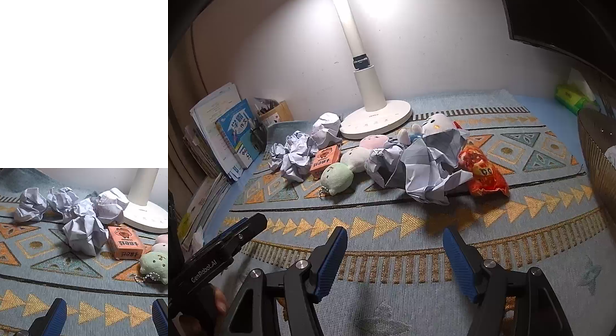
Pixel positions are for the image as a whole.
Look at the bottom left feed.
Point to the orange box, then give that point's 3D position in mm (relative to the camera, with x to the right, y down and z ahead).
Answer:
(126,242), at (58, -13, 229)

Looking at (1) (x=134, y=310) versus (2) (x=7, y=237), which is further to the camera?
(2) (x=7, y=237)

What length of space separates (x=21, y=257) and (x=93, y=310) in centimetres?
11.0

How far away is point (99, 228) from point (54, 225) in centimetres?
9.6

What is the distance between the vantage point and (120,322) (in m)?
0.155

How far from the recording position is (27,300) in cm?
15.9

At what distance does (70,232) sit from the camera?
0.692ft

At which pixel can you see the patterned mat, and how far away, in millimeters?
[5,272], 182 millimeters

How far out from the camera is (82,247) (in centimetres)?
21.3

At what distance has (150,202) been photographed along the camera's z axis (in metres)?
0.399

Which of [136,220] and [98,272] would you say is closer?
[98,272]

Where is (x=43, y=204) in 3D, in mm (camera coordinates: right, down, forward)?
(-66, -75, 262)

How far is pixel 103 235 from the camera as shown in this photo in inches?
8.42

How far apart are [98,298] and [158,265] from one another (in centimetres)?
8.3

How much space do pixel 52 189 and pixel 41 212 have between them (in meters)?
0.044

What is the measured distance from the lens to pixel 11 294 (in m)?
0.161

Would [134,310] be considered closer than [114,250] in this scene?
Yes

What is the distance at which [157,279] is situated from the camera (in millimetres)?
192

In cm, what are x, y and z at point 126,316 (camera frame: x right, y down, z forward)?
(4.3, 6.6, 16.1)
